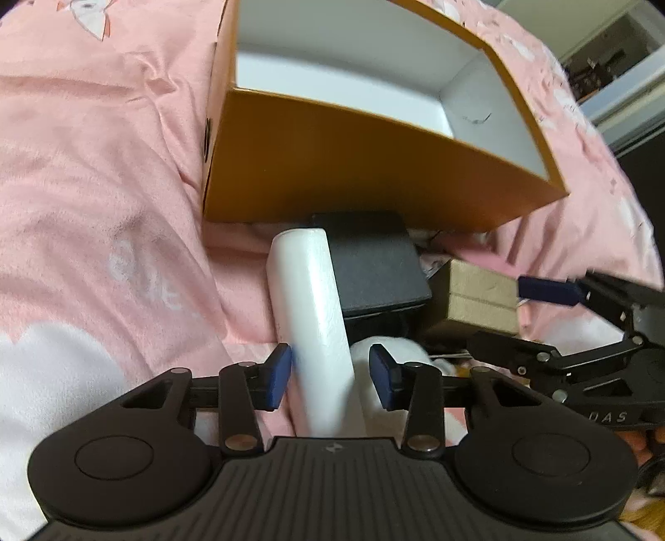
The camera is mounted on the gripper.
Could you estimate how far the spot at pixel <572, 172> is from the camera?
approx. 32.0 centimetres
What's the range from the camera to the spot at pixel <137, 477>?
approx. 4.3 centimetres
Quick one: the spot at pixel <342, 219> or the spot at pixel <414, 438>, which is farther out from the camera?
the spot at pixel <342, 219>
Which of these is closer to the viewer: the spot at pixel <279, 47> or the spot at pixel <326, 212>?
the spot at pixel <326, 212>
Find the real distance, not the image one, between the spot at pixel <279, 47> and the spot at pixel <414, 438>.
approx. 36.6 centimetres
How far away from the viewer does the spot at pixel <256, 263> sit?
approx. 21.4 centimetres
